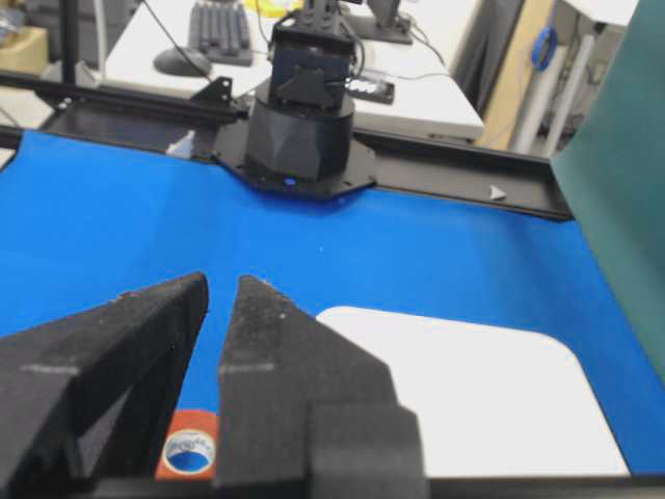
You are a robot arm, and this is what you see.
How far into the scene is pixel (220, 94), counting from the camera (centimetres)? Roughly 93.9 cm.
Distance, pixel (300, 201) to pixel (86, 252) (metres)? Roughly 0.249 m.
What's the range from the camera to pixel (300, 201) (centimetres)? 76.9 cm.
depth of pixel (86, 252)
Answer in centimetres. 62.1 cm or so.
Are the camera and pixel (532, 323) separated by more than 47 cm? Yes.
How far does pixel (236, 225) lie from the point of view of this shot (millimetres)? 703 mm.
